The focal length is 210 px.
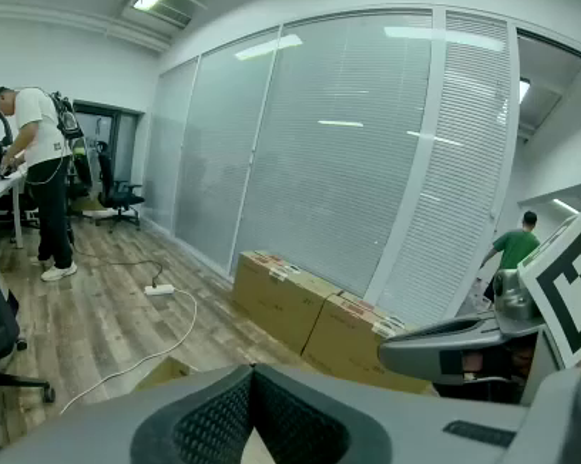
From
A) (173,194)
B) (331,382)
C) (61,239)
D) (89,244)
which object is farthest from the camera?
(173,194)

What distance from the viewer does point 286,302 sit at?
129.8 centimetres

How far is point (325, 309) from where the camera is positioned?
116.8 cm

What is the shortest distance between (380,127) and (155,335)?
5.998 feet

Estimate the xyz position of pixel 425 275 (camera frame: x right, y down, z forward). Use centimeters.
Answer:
(77.1, 22.5, 115.3)

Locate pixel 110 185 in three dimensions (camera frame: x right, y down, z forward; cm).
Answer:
(-221.1, -66.4, 212.2)

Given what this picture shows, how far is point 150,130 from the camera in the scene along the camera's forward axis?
9.047 feet

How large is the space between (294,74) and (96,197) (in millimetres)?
2830

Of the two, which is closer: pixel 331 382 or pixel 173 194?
pixel 331 382

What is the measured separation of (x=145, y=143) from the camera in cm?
284.8

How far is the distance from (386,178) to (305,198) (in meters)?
0.541

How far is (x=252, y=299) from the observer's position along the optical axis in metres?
1.440

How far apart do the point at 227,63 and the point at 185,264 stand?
211.1 cm

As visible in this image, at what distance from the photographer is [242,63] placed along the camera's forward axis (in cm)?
176.1

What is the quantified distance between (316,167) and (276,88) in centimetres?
75.7

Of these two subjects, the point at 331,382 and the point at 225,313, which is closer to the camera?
the point at 331,382

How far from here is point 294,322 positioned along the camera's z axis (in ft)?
4.178

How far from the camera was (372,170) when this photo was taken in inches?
50.93

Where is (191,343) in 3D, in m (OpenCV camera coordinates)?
(-0.564, 0.654, 1.057)

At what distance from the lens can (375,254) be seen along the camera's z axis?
130.2 cm

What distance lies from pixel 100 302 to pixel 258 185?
148.6 cm

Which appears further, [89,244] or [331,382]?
[89,244]

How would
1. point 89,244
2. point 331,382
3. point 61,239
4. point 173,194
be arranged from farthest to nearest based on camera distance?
point 173,194 > point 89,244 > point 61,239 > point 331,382
